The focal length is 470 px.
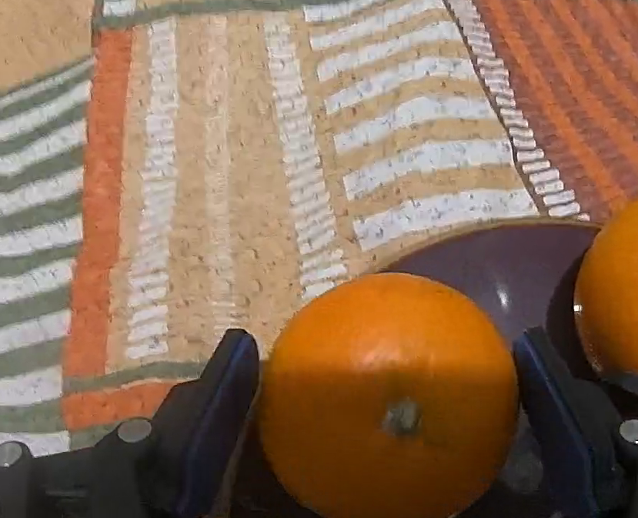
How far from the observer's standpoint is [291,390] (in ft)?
0.33

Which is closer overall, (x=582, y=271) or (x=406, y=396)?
(x=406, y=396)

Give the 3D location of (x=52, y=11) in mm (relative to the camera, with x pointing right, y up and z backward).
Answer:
(-171, 144, -229)

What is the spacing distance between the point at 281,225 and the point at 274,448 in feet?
0.33

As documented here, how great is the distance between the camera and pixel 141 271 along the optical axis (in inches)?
6.77

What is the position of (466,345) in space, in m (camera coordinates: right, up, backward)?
(0.031, -0.019, -0.097)

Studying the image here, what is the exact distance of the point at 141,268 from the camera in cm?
17.3

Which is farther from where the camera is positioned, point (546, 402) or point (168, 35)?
point (168, 35)

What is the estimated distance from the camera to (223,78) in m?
0.22

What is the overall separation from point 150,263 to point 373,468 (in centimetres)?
11.8

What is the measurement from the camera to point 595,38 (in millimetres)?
218

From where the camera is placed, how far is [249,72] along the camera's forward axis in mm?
223

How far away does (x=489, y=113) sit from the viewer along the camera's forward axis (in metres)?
0.19

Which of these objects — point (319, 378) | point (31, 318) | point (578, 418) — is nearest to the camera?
point (578, 418)

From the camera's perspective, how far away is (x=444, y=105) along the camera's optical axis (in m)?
0.19

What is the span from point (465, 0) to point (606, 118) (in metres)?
0.10

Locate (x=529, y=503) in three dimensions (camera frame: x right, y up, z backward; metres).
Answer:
(0.058, -0.074, -0.116)

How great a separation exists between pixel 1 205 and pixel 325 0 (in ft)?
0.69

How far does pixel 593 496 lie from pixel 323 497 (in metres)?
0.06

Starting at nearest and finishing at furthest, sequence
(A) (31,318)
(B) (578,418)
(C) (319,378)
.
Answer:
(B) (578,418)
(C) (319,378)
(A) (31,318)

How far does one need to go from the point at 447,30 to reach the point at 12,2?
27.8cm

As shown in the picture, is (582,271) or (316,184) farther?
(316,184)

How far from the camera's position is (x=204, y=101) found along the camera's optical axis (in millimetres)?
216
